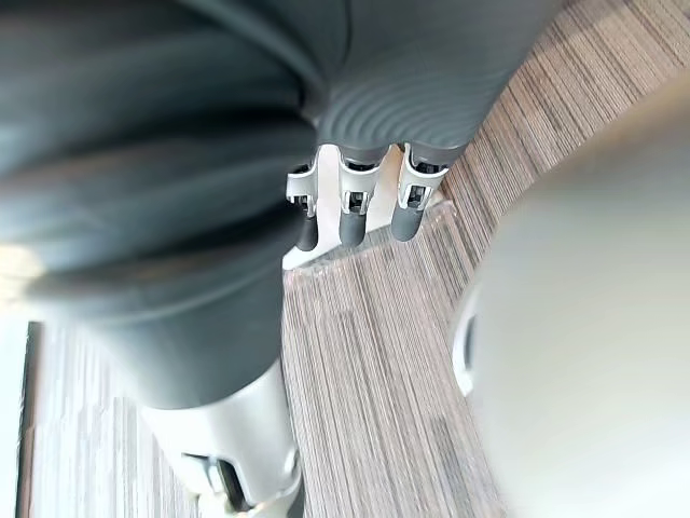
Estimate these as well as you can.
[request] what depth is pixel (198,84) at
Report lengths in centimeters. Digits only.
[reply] 4.5
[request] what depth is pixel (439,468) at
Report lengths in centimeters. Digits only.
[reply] 52.4
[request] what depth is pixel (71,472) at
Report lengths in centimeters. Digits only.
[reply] 106.4
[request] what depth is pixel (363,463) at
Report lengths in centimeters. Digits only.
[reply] 58.8
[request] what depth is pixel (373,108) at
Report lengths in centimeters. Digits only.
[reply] 7.2
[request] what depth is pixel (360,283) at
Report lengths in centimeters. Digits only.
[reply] 66.4
